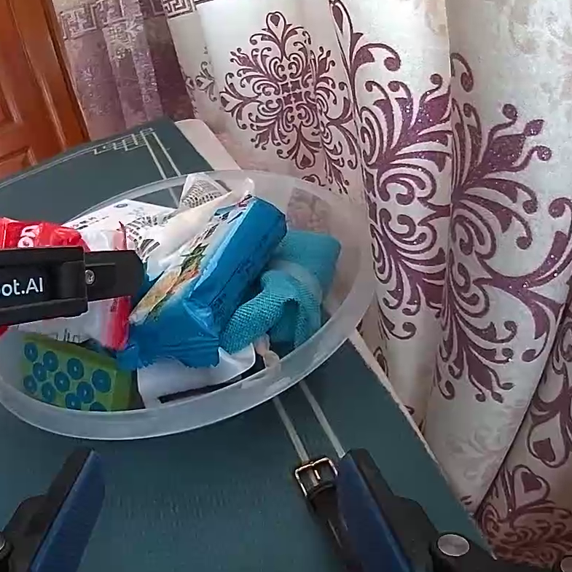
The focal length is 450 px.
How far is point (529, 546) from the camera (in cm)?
16.2
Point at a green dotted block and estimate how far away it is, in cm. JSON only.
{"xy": [61, 373], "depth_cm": 20.2}
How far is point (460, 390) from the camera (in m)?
0.140
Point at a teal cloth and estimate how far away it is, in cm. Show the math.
Pixel: (283, 307)
Edges: (259, 281), (321, 321)
Size in pixels = √((321 − 259)² + (321 − 281)²) = 74 px
Physical size ≈ 3.0 cm
Depth = focal length × physical size ÷ size in pixels = 450 × 3.0 ÷ 74 = 18.2 cm
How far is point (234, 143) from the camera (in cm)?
39.7
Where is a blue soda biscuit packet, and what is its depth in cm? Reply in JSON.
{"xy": [178, 320], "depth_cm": 16.4}
